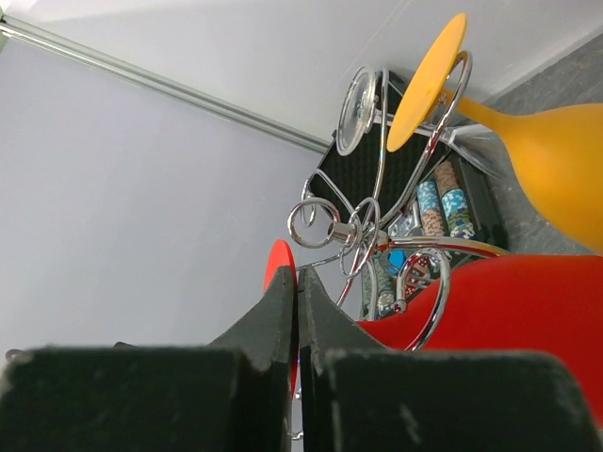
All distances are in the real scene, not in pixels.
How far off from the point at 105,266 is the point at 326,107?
1.944 feet

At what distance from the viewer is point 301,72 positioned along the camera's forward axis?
826 millimetres

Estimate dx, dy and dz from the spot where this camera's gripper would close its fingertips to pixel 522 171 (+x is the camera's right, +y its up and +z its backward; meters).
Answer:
(0.122, 0.047, -0.071)

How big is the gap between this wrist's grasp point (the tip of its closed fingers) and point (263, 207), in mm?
858

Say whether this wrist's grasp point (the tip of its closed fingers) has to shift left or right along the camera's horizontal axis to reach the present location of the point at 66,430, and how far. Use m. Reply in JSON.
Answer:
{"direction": "left", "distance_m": 0.016}

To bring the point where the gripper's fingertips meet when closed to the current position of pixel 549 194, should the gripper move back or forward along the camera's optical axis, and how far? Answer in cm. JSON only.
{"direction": "forward", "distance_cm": 6.4}

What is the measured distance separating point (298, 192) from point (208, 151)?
24.2cm

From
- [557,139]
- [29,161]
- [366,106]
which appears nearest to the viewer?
[557,139]

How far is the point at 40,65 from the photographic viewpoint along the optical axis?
0.89 m

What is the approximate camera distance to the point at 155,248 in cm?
90.1

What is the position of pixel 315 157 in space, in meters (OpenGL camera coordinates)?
(0.036, 0.179, -1.070)

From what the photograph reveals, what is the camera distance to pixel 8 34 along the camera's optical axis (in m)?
0.86

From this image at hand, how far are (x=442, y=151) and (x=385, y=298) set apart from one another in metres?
0.28

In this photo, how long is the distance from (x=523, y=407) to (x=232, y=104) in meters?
1.03

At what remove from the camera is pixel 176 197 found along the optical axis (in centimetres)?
93.5

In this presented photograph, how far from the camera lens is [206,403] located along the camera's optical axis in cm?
3.2

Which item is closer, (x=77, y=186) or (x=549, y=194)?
(x=549, y=194)

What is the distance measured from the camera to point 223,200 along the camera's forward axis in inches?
38.22

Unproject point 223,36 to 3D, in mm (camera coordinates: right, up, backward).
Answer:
(-148, 362, -775)

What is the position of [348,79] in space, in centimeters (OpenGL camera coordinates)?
(9.3, 29.3, -81.3)

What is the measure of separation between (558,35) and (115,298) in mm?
921

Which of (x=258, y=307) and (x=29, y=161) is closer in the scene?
(x=258, y=307)

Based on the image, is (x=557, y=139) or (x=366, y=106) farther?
(x=366, y=106)

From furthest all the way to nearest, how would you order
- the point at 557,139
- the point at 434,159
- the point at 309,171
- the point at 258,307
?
1. the point at 309,171
2. the point at 434,159
3. the point at 557,139
4. the point at 258,307

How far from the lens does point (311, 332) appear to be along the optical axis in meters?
0.09

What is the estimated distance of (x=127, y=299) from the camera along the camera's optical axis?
2.831 feet
